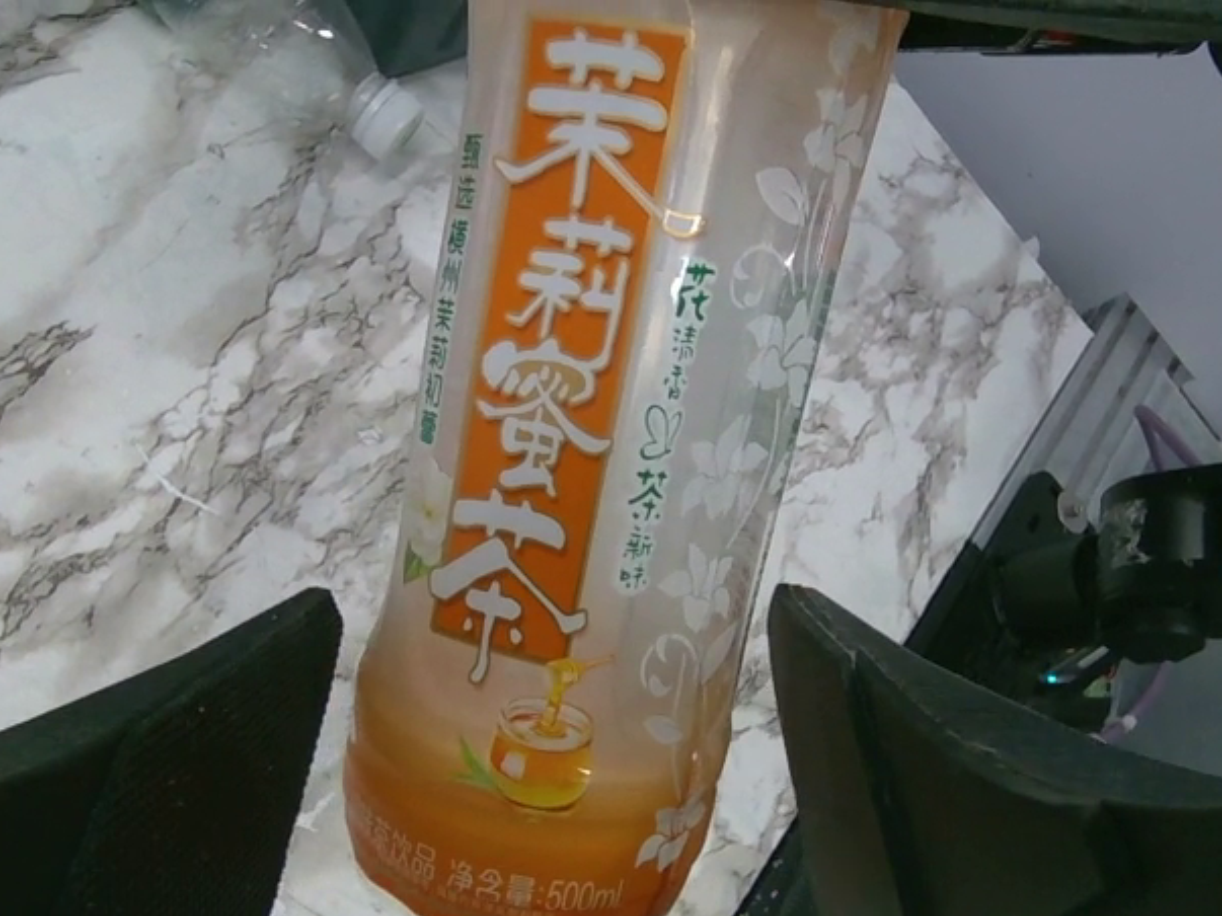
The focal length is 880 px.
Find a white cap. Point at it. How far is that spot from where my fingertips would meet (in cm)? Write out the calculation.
Where the fingertips would meet: pixel (550, 605), depth ≈ 14.9 cm
White cap: pixel (392, 118), depth ≈ 39.0 cm
Ahead = object depth - fingertip depth = 39.0 - 14.9 = 24.1 cm
Right of the fingertips ≈ -8.3 cm
Down from the fingertips ≈ -18.6 cm
Straight-line distance = √(ahead² + right² + down²) = √(24.1² + (-8.3)² + (-18.6)²) = 31.6 cm
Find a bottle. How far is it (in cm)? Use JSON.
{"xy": [284, 43], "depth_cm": 41.9}
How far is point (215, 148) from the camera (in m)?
0.390
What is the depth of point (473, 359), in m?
0.119
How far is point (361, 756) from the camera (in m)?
0.135
